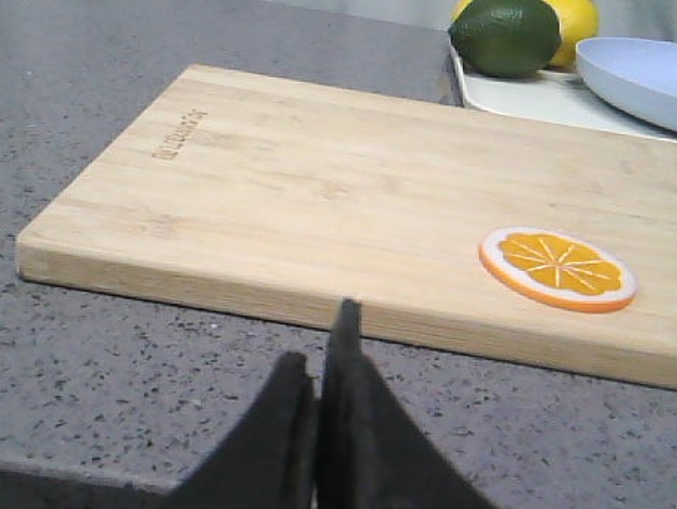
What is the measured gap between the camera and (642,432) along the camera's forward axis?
0.234m

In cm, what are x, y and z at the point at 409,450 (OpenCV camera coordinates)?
(0.9, 2.3, 8.8)

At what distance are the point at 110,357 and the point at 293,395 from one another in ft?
0.452

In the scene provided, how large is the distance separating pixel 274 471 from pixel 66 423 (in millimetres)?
139

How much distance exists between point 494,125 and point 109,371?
0.965 ft

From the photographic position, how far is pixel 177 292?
9.96 inches

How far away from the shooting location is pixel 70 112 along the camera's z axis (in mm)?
403

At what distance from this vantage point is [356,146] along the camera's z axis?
373 millimetres

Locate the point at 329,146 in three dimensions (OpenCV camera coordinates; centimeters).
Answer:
(-0.5, -5.5, 36.7)

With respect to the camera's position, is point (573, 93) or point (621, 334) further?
point (573, 93)

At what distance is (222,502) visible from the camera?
74 mm

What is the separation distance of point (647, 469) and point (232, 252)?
151mm

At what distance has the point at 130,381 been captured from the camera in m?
0.219

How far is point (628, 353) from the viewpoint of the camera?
9.88 inches

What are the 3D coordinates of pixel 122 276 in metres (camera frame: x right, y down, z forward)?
(-0.074, 0.007, 0.252)

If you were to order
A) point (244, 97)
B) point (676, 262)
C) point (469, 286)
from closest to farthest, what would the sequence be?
point (469, 286) → point (676, 262) → point (244, 97)

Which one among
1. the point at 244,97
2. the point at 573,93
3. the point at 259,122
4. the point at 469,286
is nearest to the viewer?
the point at 469,286

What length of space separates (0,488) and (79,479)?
0.021m

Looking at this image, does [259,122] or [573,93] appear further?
[573,93]

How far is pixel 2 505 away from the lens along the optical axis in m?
0.191

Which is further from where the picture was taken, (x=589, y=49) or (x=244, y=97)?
(x=589, y=49)

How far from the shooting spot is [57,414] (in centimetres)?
20.3

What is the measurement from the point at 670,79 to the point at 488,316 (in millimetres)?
483
